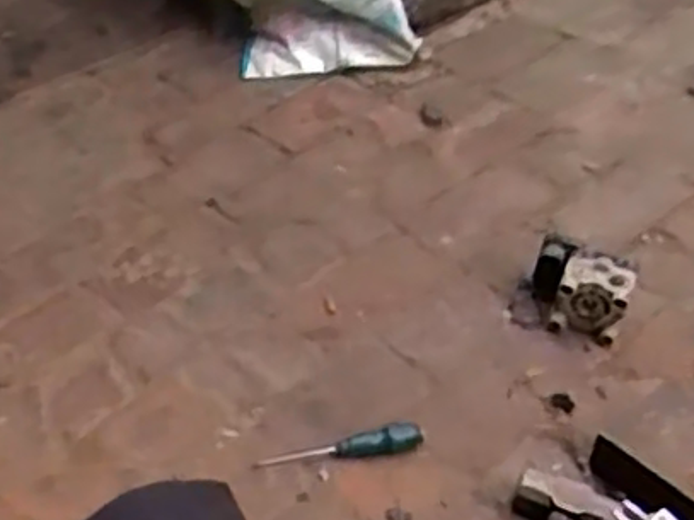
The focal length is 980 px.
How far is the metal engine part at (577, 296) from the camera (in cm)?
120.6
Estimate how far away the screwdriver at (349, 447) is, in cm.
111.8
